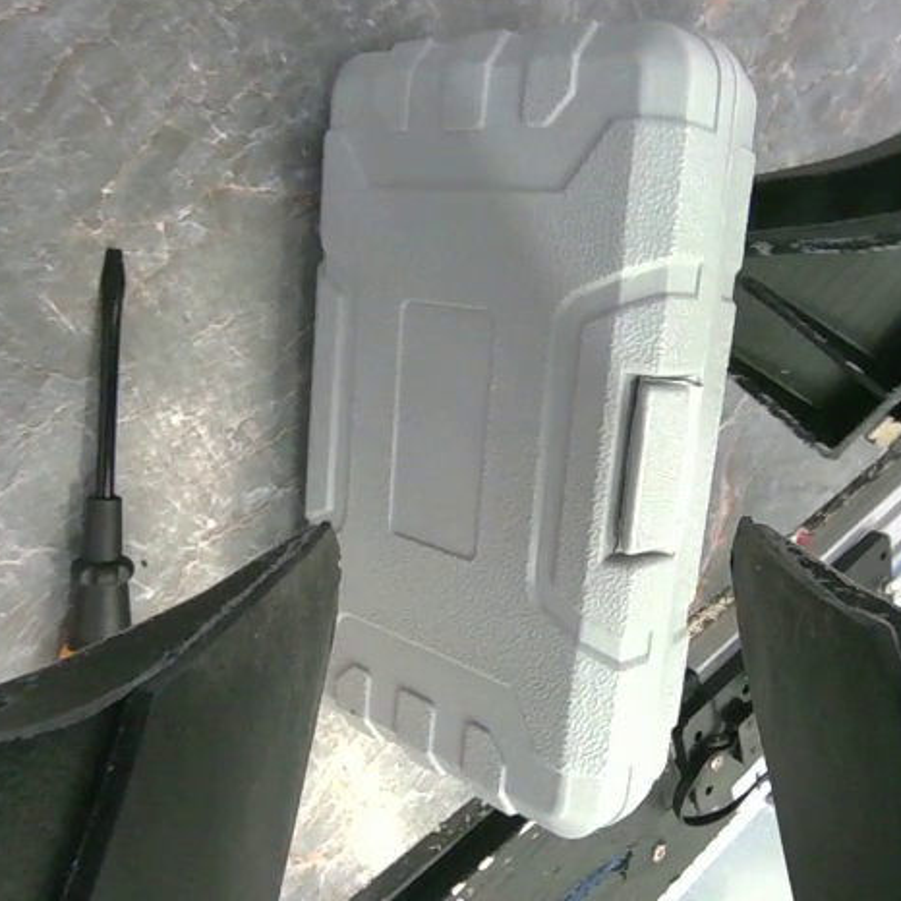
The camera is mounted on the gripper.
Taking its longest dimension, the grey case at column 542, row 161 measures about 190 mm.
